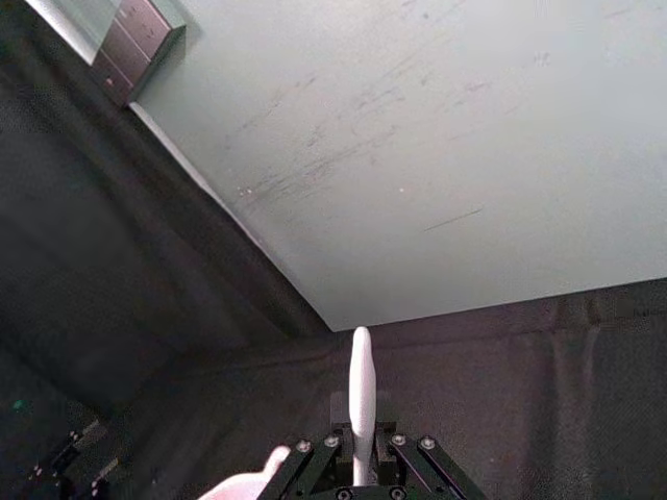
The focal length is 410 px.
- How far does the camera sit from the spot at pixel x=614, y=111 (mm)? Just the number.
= 522
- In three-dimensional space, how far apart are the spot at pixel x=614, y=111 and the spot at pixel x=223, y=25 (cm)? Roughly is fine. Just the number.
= 60
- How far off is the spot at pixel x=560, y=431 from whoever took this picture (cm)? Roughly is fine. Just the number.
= 27
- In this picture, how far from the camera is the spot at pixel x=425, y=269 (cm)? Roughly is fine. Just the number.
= 83
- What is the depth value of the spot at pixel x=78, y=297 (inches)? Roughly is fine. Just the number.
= 33
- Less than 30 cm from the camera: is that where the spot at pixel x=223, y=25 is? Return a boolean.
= False
